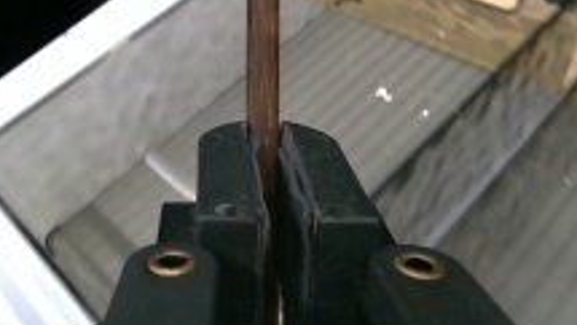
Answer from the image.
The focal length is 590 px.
pixel (1, 151) camera depth: 10 in.
pixel (124, 9) distance from pixel (436, 162): 12 in.
pixel (20, 154) camera range: 11 in.
pixel (20, 154) to pixel (457, 310) straight line: 10 in.
pixel (1, 151) → pixel (339, 111) length: 7 in.
